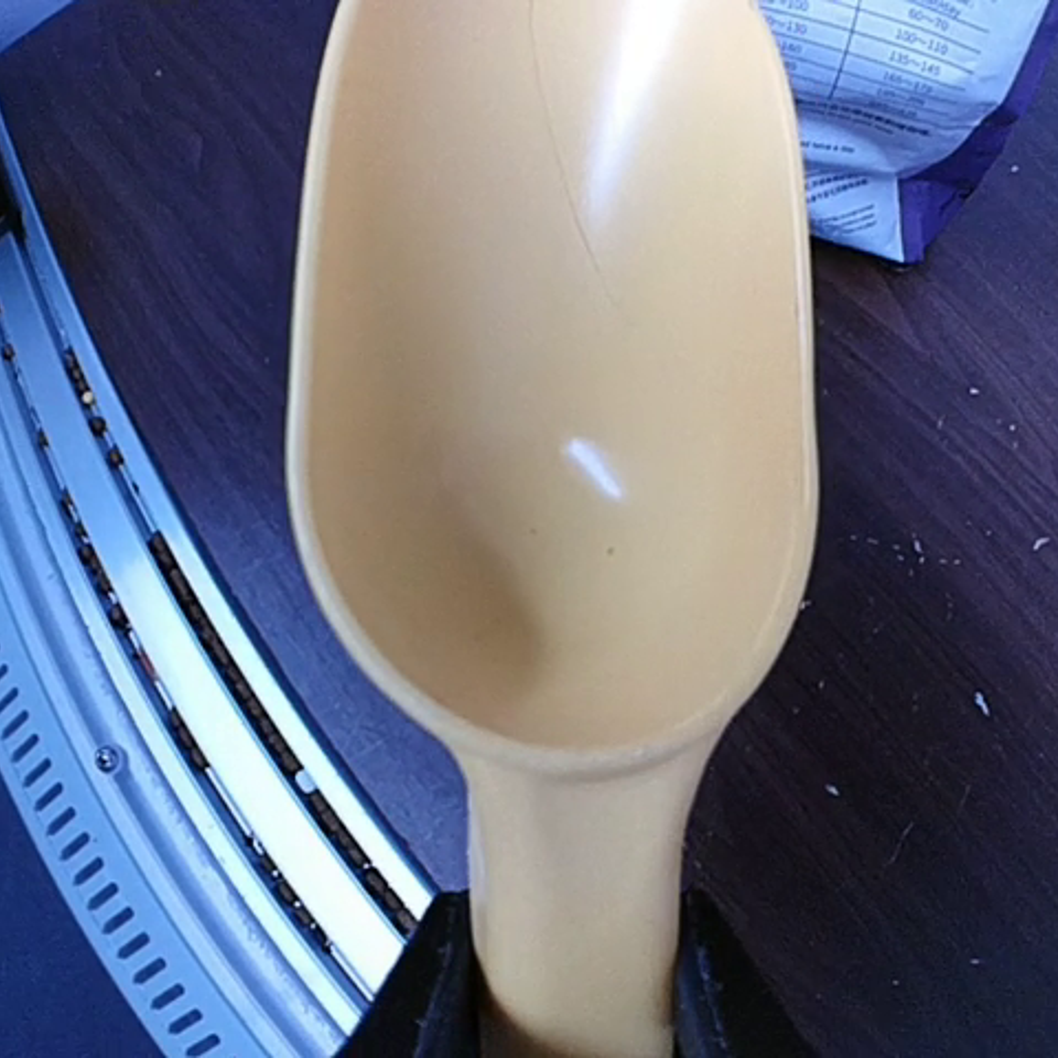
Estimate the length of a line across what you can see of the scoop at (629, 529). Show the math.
Actual size ≈ 5.5 cm
Opposite edges: (296, 529), (812, 529)
Size in the image = 812 − 296 = 516 px
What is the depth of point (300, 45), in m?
0.351
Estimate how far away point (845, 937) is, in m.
0.211
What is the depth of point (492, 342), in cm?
9.0
